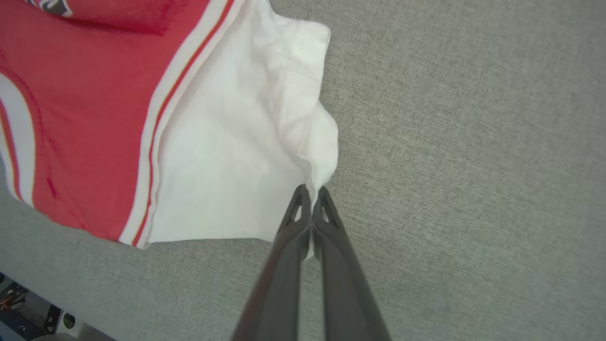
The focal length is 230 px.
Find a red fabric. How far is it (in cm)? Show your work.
Location: (89, 67)
Endpoints: (104, 28), (104, 237)
Size in the image = 237 − 28 = 209 px
True size ≈ 12.9 cm
Depth = focal length × true size ÷ size in the image = 230 × 12.9 ÷ 209 = 14.2 cm
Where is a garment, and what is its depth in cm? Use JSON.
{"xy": [169, 127], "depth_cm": 13.6}
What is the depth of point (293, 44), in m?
0.13
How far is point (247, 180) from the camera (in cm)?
13.3
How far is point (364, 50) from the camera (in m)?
0.13
